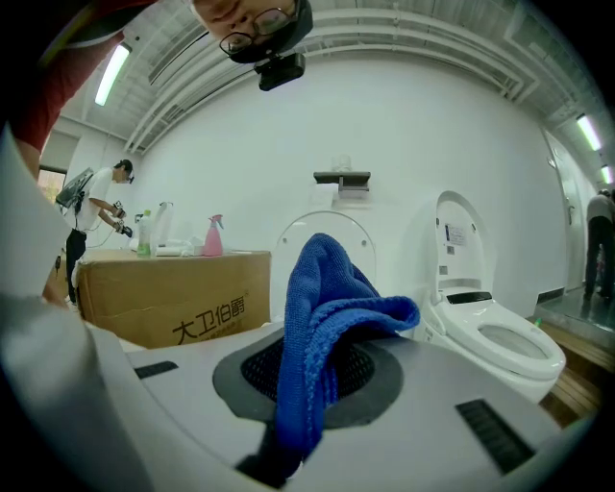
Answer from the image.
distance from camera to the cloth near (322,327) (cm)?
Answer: About 7.6 cm.
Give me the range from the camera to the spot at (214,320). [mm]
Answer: About 451 mm from the camera.
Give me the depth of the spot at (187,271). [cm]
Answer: I'd say 36.3 cm.
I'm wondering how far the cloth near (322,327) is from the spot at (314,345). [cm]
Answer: Roughly 1.1 cm.
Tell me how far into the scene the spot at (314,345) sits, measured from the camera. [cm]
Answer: Somewhere near 7.0 cm.
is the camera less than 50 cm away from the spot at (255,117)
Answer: no
